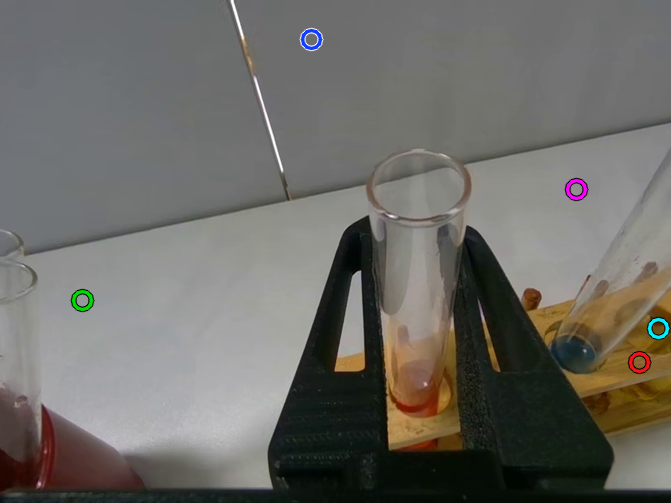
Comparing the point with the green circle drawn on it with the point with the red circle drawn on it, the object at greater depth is the point with the green circle drawn on it.
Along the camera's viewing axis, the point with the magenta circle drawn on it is 32.6 cm out.
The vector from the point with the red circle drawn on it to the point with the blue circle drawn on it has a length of 24.0 cm.
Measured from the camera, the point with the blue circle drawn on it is 27.1 cm away.
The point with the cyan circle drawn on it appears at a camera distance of 16.8 cm.
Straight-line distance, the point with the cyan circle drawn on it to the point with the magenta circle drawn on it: 18.5 cm.
